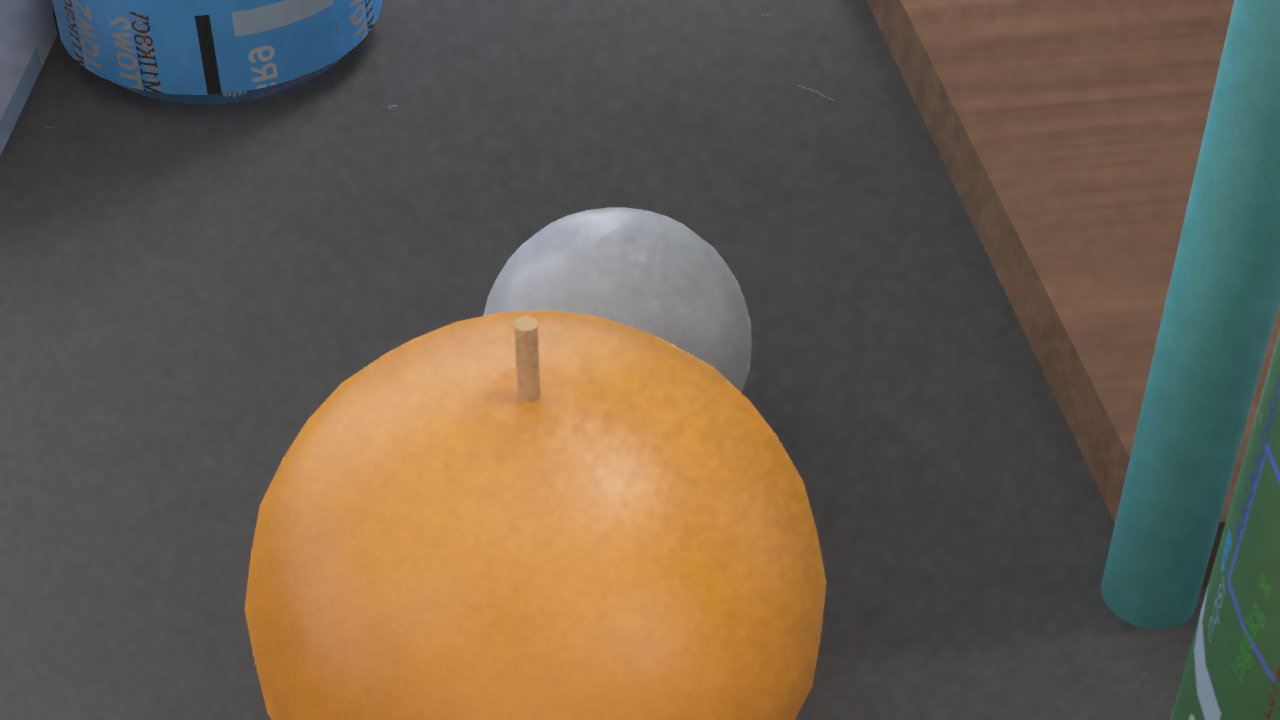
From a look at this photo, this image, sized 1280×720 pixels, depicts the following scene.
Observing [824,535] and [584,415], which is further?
[824,535]

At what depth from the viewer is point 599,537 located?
0.674ft

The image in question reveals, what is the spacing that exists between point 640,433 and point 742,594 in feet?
0.067

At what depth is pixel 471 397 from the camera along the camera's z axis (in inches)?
8.50

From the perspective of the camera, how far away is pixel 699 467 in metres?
0.214

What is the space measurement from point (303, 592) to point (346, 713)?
1.4cm

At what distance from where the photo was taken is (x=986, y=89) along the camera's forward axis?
0.354 meters

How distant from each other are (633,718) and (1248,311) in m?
0.091

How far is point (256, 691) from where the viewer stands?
265 mm

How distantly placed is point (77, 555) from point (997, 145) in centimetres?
16.7

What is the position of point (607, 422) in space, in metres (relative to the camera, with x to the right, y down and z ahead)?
(-0.004, 0.007, 0.214)

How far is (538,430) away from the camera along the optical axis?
0.212 metres

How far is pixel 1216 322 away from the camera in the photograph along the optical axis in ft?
0.783

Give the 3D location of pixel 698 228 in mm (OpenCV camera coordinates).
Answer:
(10, -23, 344)

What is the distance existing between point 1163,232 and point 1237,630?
14.4cm

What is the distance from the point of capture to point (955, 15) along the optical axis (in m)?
0.374

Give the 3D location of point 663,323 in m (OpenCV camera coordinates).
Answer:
(0.003, -0.005, 0.271)

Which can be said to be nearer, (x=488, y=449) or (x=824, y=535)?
(x=488, y=449)

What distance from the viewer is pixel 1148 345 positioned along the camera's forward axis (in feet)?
0.985

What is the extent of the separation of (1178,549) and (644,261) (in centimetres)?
8.2
